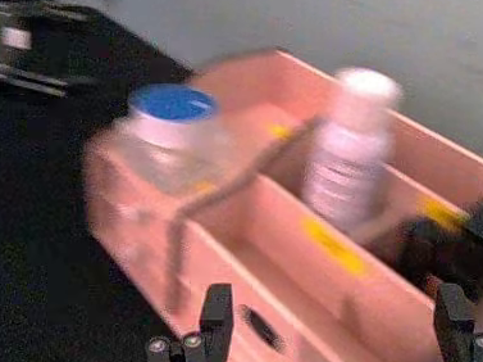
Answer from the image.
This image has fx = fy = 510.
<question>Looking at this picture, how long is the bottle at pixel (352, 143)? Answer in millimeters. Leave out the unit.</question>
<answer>99</answer>
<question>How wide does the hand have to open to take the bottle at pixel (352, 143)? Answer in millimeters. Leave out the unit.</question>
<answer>45</answer>
